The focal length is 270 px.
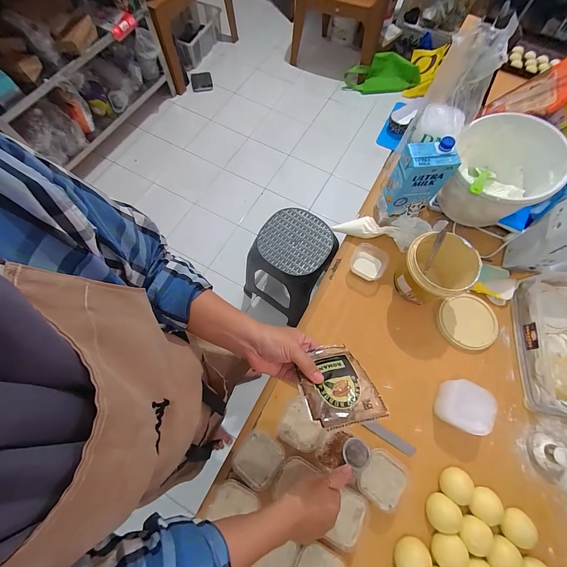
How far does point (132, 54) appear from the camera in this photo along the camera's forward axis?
1.547 meters

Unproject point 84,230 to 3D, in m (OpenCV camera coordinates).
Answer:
(-0.167, -0.045, 0.225)

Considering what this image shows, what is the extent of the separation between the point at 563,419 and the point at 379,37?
2614 mm

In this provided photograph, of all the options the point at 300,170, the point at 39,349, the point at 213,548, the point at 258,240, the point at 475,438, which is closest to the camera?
the point at 39,349

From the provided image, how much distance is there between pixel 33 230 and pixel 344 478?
1.532 feet

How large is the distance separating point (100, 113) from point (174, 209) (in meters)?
0.695

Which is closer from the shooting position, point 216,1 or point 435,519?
point 435,519

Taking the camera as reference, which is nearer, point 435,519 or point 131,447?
point 131,447

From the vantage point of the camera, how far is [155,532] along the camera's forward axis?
30.7 centimetres

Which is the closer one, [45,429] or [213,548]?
[45,429]

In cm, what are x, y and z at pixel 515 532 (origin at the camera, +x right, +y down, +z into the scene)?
(39.0, 41.9, 45.1)

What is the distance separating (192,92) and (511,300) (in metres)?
2.210

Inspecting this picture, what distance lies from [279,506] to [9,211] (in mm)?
424

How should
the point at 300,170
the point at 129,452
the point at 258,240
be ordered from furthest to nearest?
the point at 300,170, the point at 258,240, the point at 129,452

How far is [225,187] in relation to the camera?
1.627 metres

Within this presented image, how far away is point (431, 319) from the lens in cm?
59.9

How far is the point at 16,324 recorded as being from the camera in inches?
5.76

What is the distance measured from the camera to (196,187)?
64.33 inches

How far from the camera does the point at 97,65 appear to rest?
158.3 cm

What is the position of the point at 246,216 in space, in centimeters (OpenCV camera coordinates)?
(-21.2, -38.8, 154.8)

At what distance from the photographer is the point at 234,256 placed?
158.7cm

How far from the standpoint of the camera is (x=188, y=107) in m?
1.843

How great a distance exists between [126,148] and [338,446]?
6.359ft
